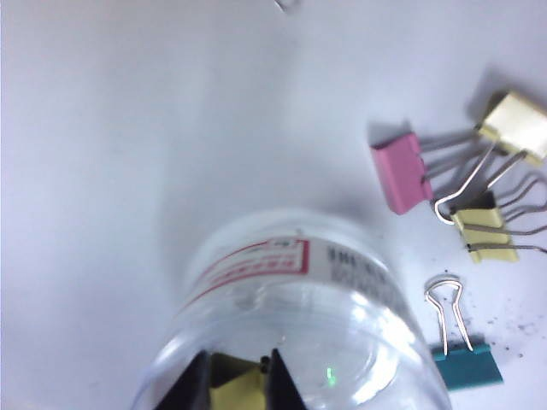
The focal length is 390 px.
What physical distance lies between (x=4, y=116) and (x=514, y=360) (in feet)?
0.78

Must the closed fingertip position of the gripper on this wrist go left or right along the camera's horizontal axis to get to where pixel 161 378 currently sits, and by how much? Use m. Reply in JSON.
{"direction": "left", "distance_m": 0.030}

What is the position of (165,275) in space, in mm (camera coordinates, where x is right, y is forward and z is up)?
(-50, 174, -32)

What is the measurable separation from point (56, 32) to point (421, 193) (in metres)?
0.15

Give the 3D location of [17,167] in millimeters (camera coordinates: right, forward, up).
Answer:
(-109, 163, 15)

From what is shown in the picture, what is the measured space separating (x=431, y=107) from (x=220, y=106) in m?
0.08

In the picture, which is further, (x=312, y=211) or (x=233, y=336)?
(x=312, y=211)

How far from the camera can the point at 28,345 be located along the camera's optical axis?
0.638 feet

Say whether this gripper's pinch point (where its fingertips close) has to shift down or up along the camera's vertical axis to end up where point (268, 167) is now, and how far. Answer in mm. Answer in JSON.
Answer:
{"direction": "up", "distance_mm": 51}

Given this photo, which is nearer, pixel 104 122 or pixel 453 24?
pixel 453 24

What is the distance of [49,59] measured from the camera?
14.7cm

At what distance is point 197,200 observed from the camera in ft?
0.53

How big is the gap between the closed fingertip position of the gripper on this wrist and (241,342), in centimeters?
3.2

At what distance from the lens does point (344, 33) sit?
0.14 metres

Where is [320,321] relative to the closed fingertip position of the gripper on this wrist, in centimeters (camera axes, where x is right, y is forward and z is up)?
(2.2, 2.7, 0.0)

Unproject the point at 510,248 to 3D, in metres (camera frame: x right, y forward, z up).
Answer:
(0.085, 0.143, -0.016)

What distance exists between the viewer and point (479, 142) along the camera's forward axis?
14.1cm

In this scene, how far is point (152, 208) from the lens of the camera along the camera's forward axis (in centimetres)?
16.3

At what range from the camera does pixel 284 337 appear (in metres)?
0.13

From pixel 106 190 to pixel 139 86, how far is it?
0.05m

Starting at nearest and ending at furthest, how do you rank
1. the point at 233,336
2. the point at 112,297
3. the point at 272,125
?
the point at 233,336
the point at 272,125
the point at 112,297

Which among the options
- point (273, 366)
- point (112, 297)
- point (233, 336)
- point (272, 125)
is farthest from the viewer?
point (112, 297)

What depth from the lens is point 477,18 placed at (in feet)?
0.43

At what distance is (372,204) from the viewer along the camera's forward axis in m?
0.15

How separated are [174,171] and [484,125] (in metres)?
0.12

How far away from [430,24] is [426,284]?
9.9cm

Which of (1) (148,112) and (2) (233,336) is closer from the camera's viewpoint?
(2) (233,336)
